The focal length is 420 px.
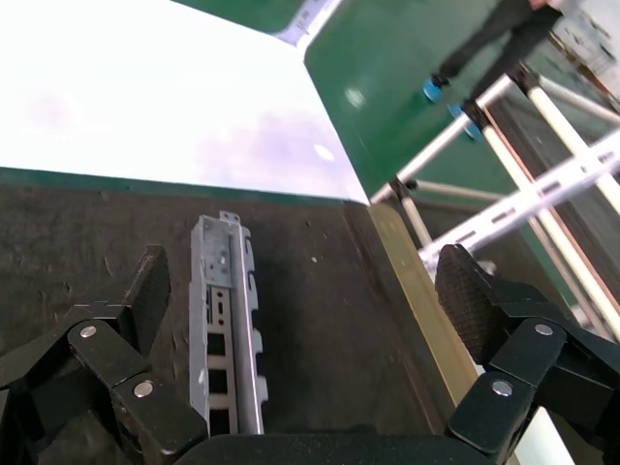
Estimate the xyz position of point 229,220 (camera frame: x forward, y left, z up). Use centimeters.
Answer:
(27.1, 5.3, 0.8)

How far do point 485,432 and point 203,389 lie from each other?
0.514 feet

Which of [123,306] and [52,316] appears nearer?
[123,306]

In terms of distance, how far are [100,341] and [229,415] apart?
0.135 meters

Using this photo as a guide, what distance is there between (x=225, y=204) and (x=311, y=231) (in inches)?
2.93

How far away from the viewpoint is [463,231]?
1.707ft

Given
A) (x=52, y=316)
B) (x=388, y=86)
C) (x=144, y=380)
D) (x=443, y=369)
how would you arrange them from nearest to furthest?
(x=144, y=380)
(x=52, y=316)
(x=443, y=369)
(x=388, y=86)

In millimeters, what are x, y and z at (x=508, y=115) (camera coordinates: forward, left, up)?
(1004, -453, 268)

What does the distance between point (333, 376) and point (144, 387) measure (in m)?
0.205

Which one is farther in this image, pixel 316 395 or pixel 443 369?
pixel 443 369

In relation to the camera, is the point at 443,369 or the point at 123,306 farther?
the point at 443,369

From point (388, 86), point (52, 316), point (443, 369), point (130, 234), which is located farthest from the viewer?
point (388, 86)

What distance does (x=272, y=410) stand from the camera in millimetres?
238

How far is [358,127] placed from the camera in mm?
2472

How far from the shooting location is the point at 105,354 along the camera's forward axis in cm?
9.3

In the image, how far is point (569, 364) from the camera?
0.105m

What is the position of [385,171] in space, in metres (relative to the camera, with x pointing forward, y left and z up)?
(2.446, -0.422, 0.345)

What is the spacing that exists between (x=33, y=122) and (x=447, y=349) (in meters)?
0.345

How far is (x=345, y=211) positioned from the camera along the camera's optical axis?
376 millimetres

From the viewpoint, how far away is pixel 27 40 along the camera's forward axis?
1.015 feet

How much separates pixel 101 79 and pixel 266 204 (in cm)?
17.9

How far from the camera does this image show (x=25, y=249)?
20.4cm

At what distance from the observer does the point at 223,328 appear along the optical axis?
24.1cm
